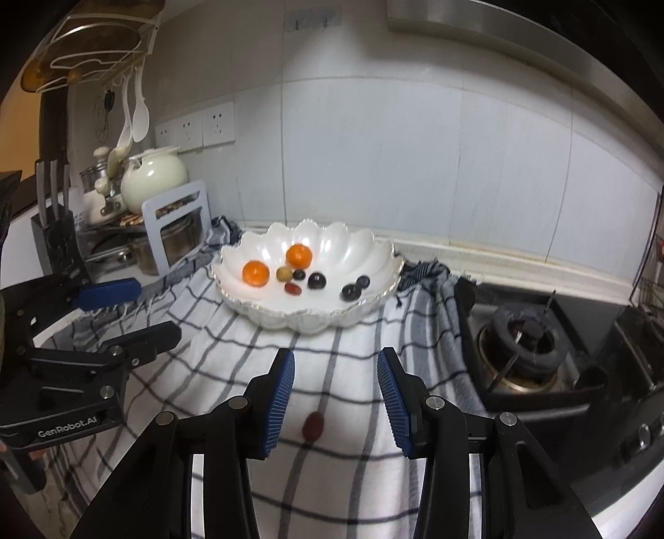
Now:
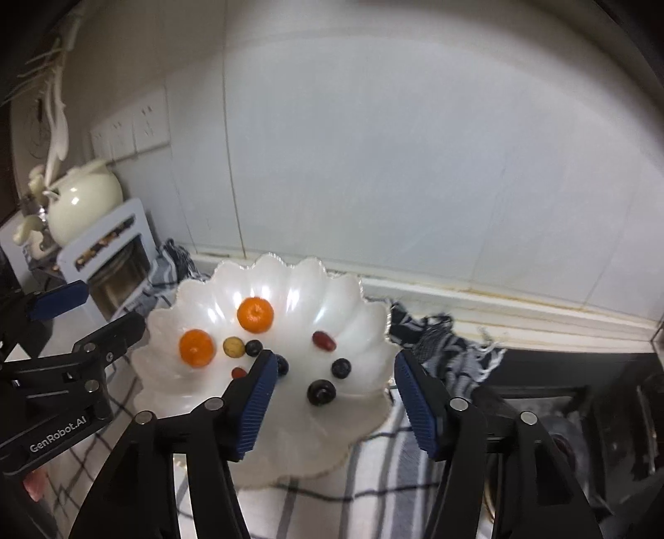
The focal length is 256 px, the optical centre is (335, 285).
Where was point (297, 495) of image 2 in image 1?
[338, 357]
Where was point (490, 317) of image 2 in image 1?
[468, 264]
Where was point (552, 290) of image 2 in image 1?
[514, 242]
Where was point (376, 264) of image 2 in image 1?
[381, 226]
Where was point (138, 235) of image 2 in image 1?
[199, 207]
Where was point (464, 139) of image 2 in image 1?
[432, 140]
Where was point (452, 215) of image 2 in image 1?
[429, 188]
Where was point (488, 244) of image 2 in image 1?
[456, 207]
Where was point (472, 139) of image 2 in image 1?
[437, 139]
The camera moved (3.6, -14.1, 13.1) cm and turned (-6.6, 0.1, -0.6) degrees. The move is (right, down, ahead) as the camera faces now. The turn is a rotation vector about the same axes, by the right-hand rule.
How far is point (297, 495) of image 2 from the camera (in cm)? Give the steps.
In image 1: (338, 357)
Lens distortion: too large to triangulate
Depth by eye ≈ 17.2 cm
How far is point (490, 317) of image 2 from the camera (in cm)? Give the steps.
In image 1: (468, 264)
Lens distortion: too large to triangulate
Depth by eye ≈ 33.3 cm
